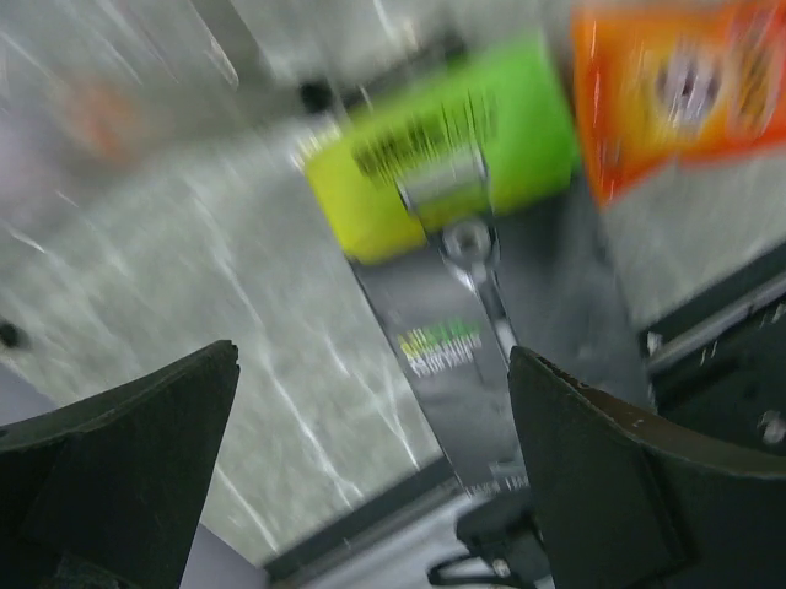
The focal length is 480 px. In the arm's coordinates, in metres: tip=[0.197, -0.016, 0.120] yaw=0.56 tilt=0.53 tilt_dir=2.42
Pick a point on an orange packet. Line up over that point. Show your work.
Orange packet: at (680, 82)
Going straight down, the gripper lands at: (400, 292)
Offset right in the picture ≈ 0.099 m
Offset up in the picture ≈ 0.082 m
Picture right, in the arm's axes = (cos(yaw), sin(yaw)) = (cos(0.56), sin(0.56)) = (0.847, 0.531)
Picture up, in the arm's axes = (-sin(yaw), cos(yaw)) = (-0.531, 0.847)
Move = offset right × picture right + offset up × picture up = 0.099 × (0.847, 0.531) + 0.082 × (-0.531, 0.847) = (0.040, 0.122) m
Goal = tip + move = (0.197, -0.016) + (0.040, 0.122) = (0.237, 0.106) m
Length of the move = √(0.040² + 0.122²) = 0.128 m
Lined up before moving (within 0.02 m)? 0.128 ≥ 0.02, so no
